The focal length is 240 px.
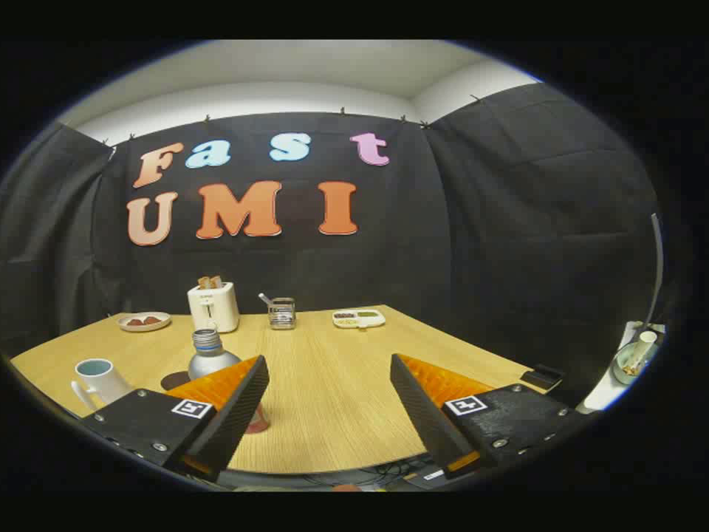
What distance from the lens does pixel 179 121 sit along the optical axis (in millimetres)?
847

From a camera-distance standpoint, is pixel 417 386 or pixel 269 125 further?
pixel 269 125

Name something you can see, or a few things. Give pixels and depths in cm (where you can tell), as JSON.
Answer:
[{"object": "white cup", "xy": [97, 377]}, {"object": "silver bottle", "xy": [209, 356], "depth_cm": 19.3}, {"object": "wooden table", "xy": [329, 399], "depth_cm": 32.0}, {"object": "divided tray", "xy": [359, 318], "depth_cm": 72.0}, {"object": "dark round coaster", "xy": [174, 380], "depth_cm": 30.2}, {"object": "white toaster", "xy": [213, 307], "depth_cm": 61.2}]

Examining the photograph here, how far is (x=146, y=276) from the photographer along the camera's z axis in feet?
2.509

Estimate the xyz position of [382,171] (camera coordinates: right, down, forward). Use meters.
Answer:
(0.141, -0.499, 1.021)

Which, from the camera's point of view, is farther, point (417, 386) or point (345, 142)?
point (345, 142)

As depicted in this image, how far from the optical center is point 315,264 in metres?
0.954

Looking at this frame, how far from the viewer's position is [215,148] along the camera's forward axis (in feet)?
2.732

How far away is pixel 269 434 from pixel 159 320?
74.6cm

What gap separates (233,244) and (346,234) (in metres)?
0.472

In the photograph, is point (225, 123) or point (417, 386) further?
point (225, 123)

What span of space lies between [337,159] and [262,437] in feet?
3.660

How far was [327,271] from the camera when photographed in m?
0.964

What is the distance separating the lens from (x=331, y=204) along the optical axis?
3.178ft

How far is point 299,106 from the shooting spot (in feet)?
3.474

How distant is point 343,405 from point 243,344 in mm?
370

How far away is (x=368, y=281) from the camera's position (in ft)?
3.285

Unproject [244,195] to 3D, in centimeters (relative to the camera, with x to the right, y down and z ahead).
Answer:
(-45.4, -34.6, 88.2)
